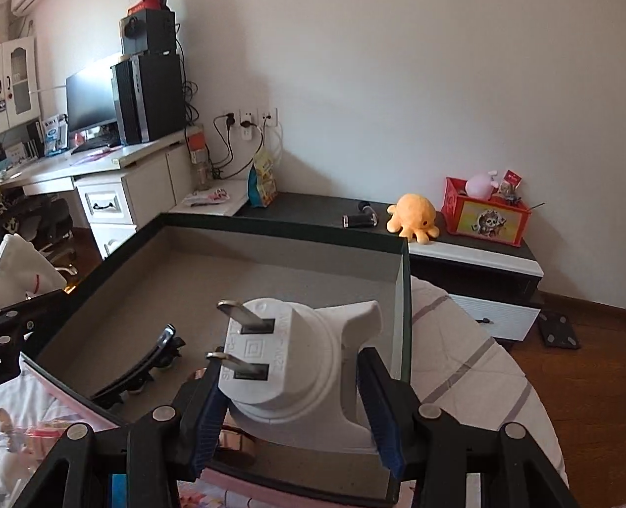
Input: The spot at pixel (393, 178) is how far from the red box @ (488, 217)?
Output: That's roughly 42.3 centimeters.
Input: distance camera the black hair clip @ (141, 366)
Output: Approximately 19.2 centimeters.
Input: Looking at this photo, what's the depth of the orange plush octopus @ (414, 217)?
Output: I'd estimate 98.5 centimeters.
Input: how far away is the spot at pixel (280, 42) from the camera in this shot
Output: 101.8 centimeters or so.
